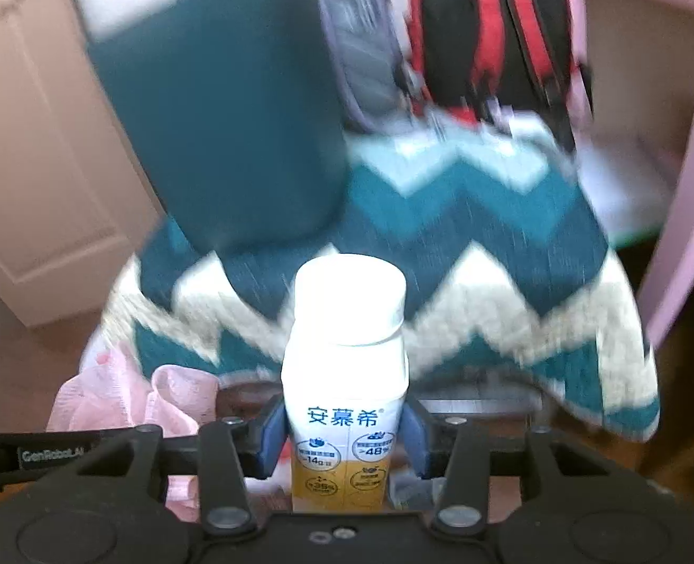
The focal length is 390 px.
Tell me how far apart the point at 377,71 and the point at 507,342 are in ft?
1.435

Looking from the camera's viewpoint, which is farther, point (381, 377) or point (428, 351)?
point (428, 351)

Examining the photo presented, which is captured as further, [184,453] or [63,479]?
[184,453]

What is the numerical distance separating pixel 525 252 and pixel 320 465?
310mm

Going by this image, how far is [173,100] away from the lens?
302 mm

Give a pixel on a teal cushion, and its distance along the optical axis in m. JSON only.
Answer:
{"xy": [226, 138], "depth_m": 0.332}

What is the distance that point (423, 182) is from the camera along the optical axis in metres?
0.478

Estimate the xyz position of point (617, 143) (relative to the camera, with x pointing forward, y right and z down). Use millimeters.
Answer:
(635, 559, -300)

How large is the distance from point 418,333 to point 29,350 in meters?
1.373

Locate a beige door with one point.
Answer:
[9,138]

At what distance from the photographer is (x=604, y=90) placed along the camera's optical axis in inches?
23.09

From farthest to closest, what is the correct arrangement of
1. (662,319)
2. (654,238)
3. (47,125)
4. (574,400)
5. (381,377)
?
(47,125) → (654,238) → (574,400) → (662,319) → (381,377)

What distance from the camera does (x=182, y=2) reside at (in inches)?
9.16

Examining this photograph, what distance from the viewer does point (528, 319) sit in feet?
1.189

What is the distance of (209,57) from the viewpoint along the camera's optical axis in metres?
0.273

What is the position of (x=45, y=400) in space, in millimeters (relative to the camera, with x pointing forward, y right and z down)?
(853, -885, 328)

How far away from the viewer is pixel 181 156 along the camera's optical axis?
351 millimetres

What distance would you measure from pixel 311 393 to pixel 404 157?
0.482 m

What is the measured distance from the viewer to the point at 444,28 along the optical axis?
51.4 centimetres
